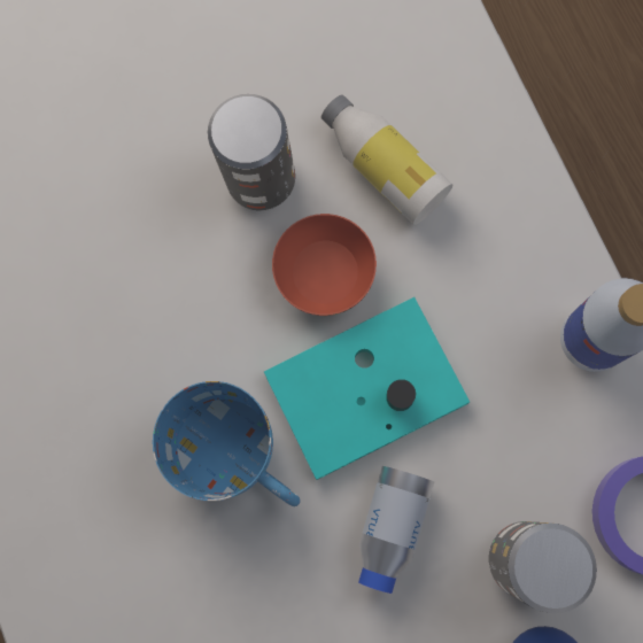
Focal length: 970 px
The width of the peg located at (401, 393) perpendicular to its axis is 2.5 cm.
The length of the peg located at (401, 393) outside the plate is 2.7 cm.
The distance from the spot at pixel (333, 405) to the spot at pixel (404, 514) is 11.6 cm.
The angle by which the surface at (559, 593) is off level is 0°.
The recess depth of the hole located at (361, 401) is 0.5 cm.
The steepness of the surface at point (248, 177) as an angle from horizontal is 90°.
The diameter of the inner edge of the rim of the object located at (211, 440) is 9.5 cm.
